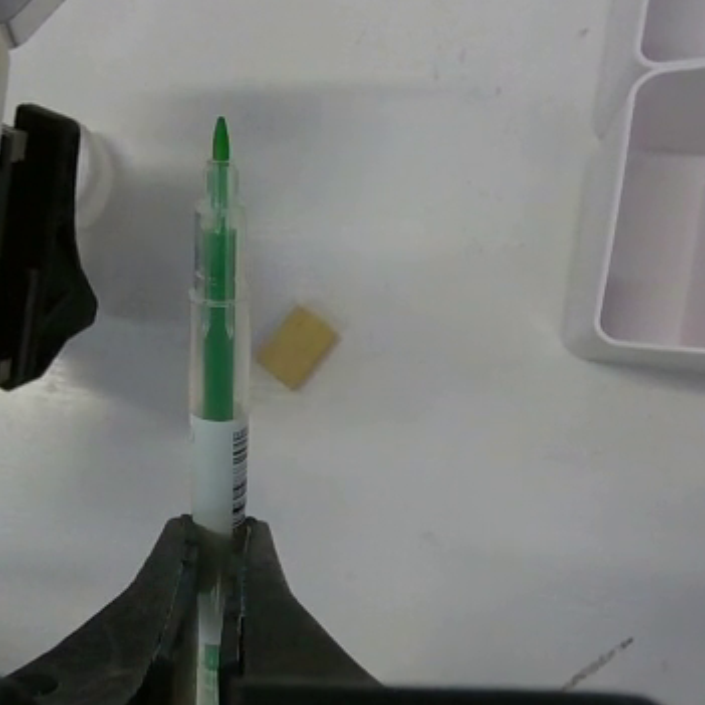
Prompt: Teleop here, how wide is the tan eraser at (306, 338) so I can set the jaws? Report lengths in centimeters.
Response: About 3.1 cm across.

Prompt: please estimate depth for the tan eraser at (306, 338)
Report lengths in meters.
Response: 0.352 m or so.

